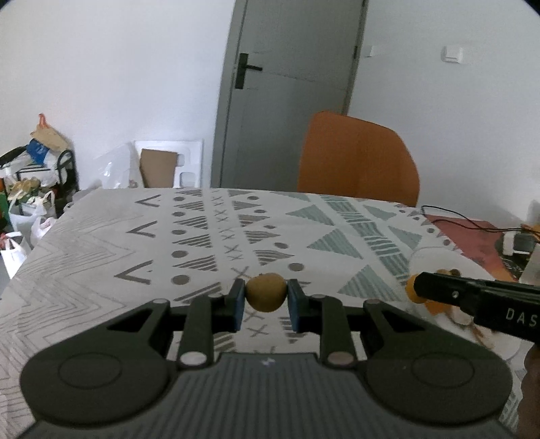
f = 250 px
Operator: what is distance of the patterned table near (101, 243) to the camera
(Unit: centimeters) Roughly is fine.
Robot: 26
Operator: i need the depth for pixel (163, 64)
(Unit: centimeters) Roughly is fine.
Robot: 118
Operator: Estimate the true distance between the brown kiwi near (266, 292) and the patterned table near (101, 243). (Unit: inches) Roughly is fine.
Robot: 10
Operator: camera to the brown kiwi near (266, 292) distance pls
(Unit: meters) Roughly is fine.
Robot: 0.13
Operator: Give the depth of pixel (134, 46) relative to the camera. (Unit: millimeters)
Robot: 1060
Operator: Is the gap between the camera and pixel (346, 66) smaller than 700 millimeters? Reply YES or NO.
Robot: NO
